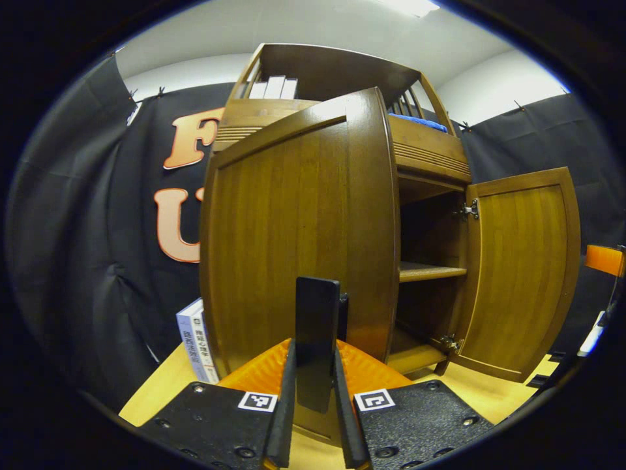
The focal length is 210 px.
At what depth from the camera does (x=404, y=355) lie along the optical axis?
440 millimetres

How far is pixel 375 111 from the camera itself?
13.5 centimetres

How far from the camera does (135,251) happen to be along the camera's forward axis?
2.044 ft

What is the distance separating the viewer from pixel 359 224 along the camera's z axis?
0.473 ft

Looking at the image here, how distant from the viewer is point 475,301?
13.33 inches

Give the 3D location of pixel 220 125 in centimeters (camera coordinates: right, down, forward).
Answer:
(-16.5, -22.3, 30.0)

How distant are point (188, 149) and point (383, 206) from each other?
0.810 meters

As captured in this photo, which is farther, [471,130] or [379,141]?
[471,130]

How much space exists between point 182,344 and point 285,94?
96.3cm

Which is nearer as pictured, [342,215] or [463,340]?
[342,215]

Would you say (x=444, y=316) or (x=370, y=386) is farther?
(x=444, y=316)

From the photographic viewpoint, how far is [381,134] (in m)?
0.132

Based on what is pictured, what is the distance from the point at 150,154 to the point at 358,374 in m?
1.013

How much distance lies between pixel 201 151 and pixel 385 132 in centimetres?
74.6

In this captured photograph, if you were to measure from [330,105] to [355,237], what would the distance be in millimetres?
147

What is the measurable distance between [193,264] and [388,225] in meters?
0.751

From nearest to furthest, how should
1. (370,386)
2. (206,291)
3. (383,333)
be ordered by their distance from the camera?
(370,386)
(383,333)
(206,291)

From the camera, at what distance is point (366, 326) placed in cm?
13.0

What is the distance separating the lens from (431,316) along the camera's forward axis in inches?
19.38

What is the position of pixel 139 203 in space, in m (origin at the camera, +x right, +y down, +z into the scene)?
(-0.716, -0.151, 0.630)

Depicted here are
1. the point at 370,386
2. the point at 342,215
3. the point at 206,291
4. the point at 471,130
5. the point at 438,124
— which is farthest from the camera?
the point at 471,130

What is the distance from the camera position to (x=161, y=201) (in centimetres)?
64.0

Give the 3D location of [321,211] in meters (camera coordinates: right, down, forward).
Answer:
(0.007, -0.021, 0.166)
